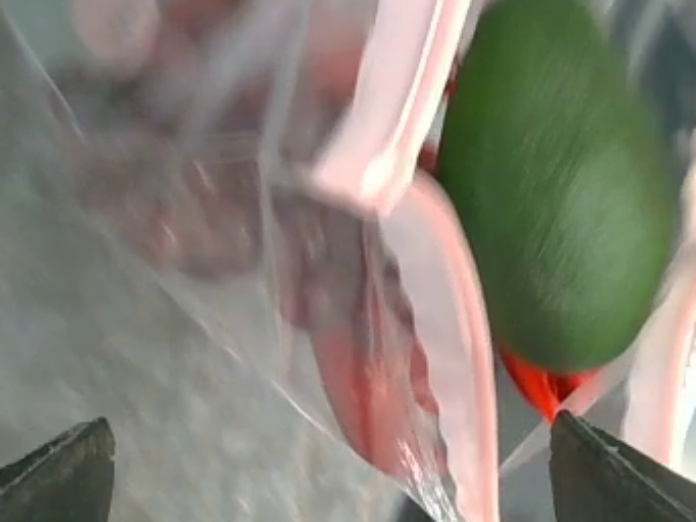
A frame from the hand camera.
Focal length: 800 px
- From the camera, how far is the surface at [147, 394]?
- 39.1 centimeters
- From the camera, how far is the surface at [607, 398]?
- 18.7 centimeters
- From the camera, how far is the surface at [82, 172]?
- 39.8 centimeters
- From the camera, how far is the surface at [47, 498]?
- 11.2 centimeters
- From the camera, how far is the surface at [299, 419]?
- 41.2 centimeters
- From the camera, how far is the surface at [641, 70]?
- 16.9 centimeters
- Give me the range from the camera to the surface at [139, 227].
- 40.3 centimeters
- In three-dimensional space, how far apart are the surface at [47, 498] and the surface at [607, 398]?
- 12.9 centimeters
